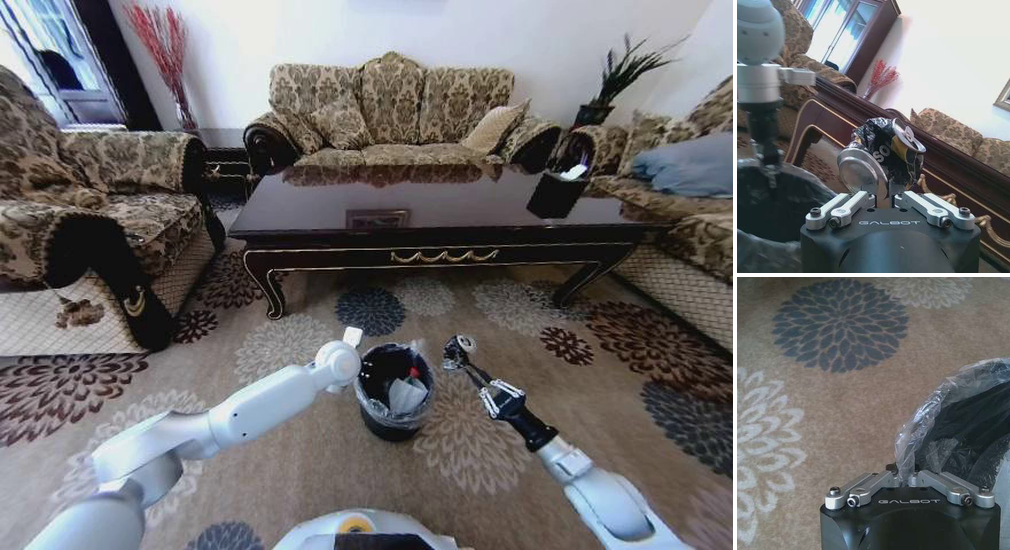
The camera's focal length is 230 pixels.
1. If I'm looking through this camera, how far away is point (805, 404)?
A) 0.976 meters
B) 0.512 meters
B
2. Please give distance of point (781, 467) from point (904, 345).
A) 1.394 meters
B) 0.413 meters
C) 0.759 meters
B
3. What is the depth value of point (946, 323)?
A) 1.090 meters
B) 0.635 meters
B
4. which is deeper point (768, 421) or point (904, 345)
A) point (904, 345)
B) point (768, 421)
A
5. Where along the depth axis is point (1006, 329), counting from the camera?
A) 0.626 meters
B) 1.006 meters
A
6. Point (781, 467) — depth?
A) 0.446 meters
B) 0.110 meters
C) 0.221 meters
A
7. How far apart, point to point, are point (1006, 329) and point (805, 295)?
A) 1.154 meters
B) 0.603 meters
B
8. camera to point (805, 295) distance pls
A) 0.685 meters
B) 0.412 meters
A
